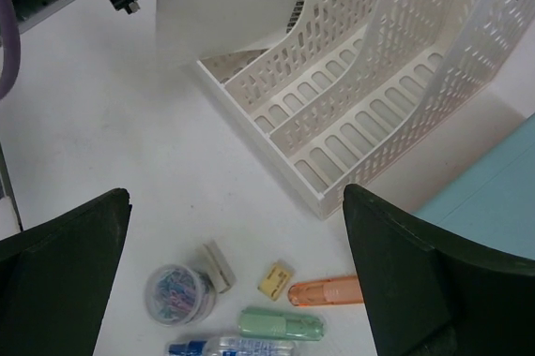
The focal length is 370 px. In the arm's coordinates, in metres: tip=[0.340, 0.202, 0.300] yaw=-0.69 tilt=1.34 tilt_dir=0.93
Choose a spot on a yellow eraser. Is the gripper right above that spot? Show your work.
Yellow eraser: pixel (279, 275)
Where the gripper would land: (295, 277)
Offset right in the image ≈ -0.015 m
Offset up in the image ≈ 0.001 m
Image right, in the arm's axes = (cos(yaw), sin(yaw)) = (cos(-0.69), sin(-0.69)) = (0.771, -0.637)
Image up, in the arm's axes = (-sin(yaw), cos(yaw)) = (0.637, 0.771)
Move = offset right · image right + offset up · image up = -0.015 · (0.771, -0.637) + 0.001 · (0.637, 0.771) = (-0.011, 0.010) m
Goal = tip + move = (0.340, 0.202) + (-0.011, 0.010) = (0.329, 0.212) m
Distance to move = √((-0.011)² + 0.010²) = 0.015 m
Lined up (within 0.02 m)? 0.015 < 0.02, so yes
